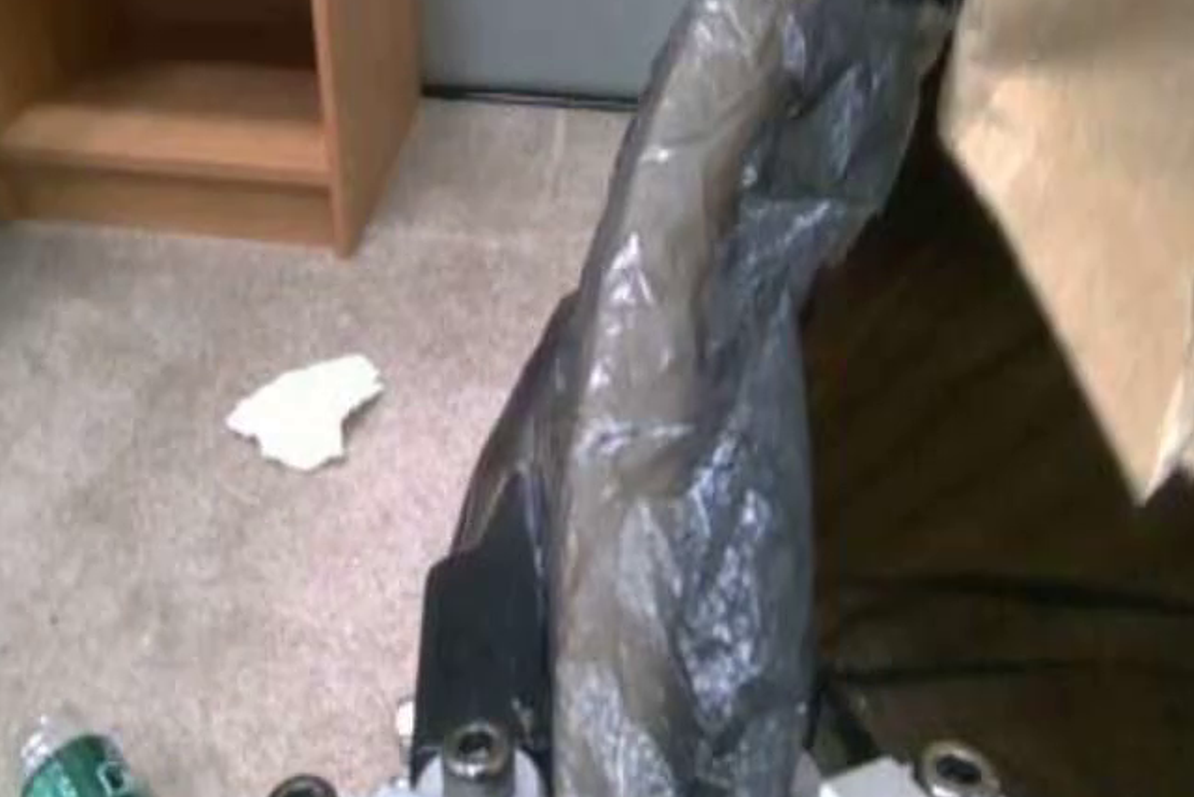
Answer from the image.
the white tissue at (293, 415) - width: 11 centimeters.
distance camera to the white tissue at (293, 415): 76 centimeters.
